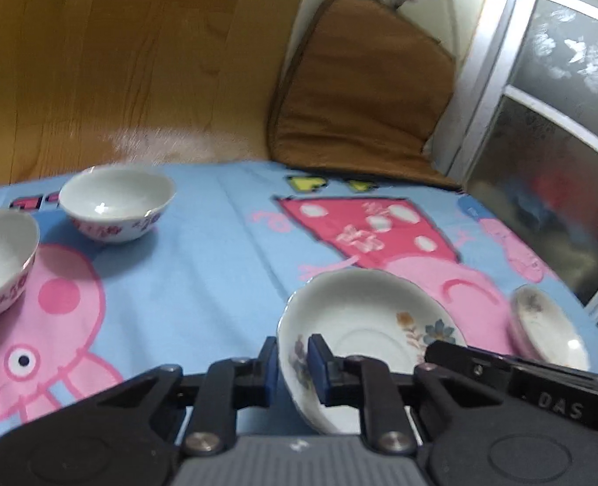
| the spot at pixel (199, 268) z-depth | 9 in. |
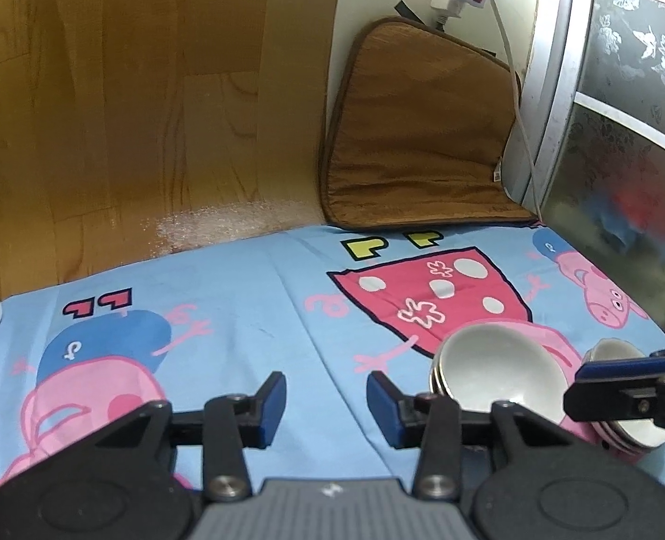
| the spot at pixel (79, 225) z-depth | 14 in. |
